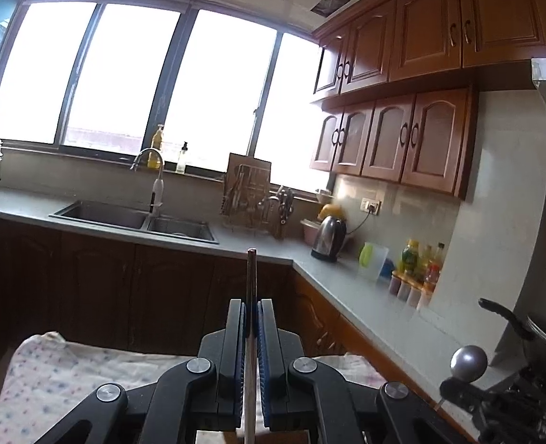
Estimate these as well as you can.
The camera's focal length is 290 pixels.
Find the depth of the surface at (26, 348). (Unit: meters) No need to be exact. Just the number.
0.37
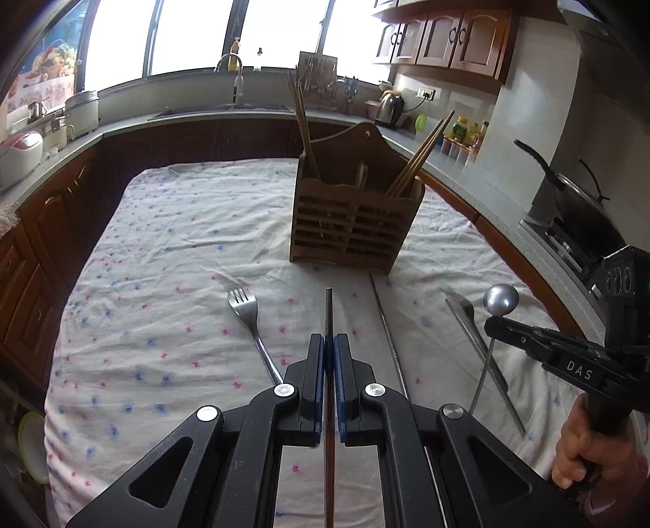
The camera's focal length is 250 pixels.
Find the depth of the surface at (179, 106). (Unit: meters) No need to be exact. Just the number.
1.20
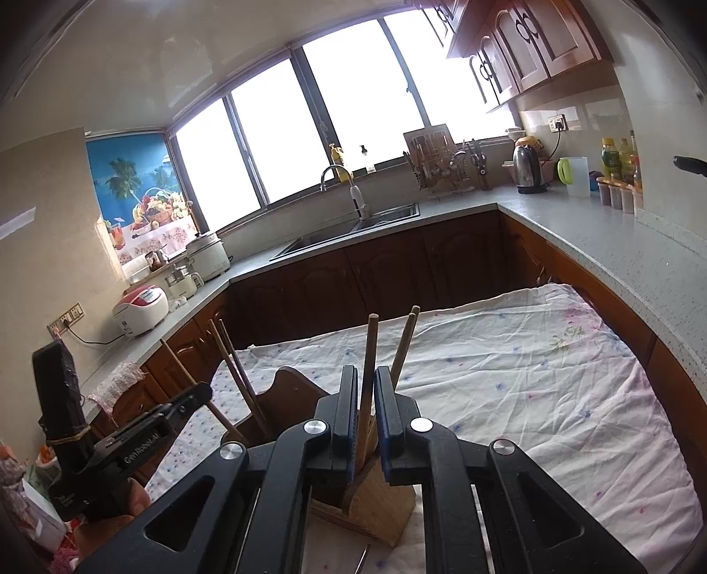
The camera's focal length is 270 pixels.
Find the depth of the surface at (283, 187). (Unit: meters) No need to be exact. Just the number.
1.87
